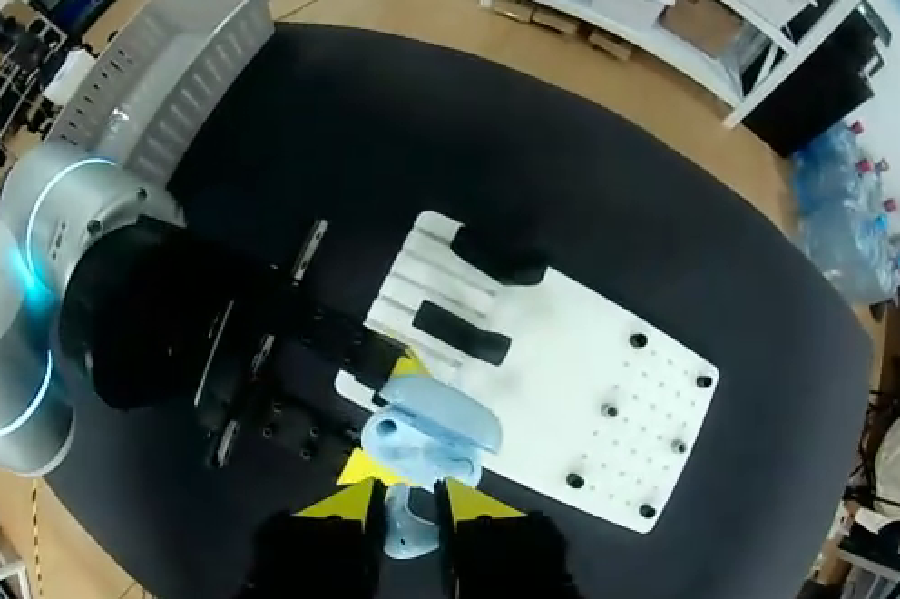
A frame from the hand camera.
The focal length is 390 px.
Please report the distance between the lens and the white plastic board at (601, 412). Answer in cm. 27.1
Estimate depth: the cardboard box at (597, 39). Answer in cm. 102.7
